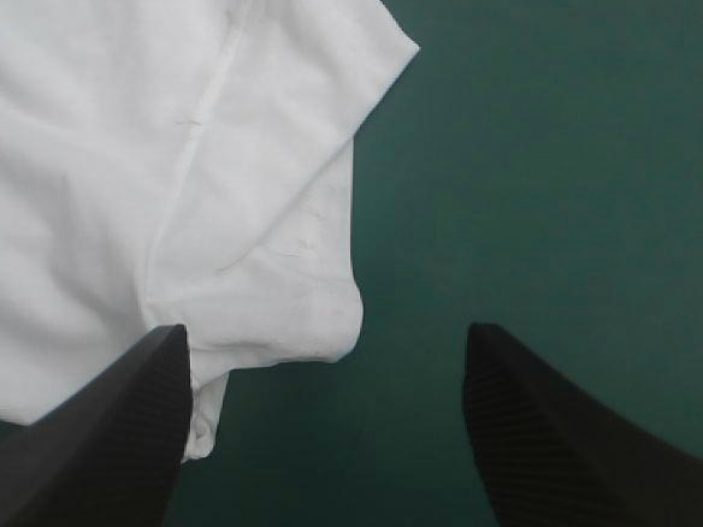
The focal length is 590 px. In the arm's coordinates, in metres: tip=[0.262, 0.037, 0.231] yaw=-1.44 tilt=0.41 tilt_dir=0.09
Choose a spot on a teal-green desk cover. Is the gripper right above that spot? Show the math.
Teal-green desk cover: at (530, 157)
Where the gripper would land: (312, 295)
Gap right in the picture ≈ 0.103 m
Gap up in the picture ≈ 0.066 m
Picture right, in the arm's axes = (cos(yaw), sin(yaw)) = (cos(-1.44), sin(-1.44)) = (0.130, -0.991)
Picture up, in the arm's axes = (-sin(yaw), cos(yaw)) = (0.991, 0.130)
Move = gap right × picture right + gap up × picture up = 0.103 × (0.130, -0.991) + 0.066 × (0.991, 0.130) = (0.079, -0.093) m
Goal = tip + move = (0.262, 0.037) + (0.079, -0.093) = (0.341, -0.056) m
Distance to move = √(0.079² + (-0.093)²) = 0.122 m
Lined up (within 0.02 m)? 0.122 ≥ 0.02, so no
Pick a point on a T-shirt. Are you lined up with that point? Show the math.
T-shirt: at (147, 112)
Where the gripper would land: (312, 295)
Gap right in the picture ≈ -0.077 m
Gap up in the picture ≈ 0.083 m
Picture right, in the arm's axes = (cos(yaw), sin(yaw)) = (cos(-1.44), sin(-1.44)) = (0.130, -0.991)
Picture up, in the arm's axes = (-sin(yaw), cos(yaw)) = (0.991, 0.130)
Move = gap right × picture right + gap up × picture up = -0.077 × (0.130, -0.991) + 0.083 × (0.991, 0.130) = (0.072, 0.087) m
Goal = tip + move = (0.262, 0.037) + (0.072, 0.087) = (0.334, 0.124) m
Distance to move = √(0.072² + 0.087²) = 0.113 m
Lined up (within 0.02 m)? 0.113 ≥ 0.02, so no
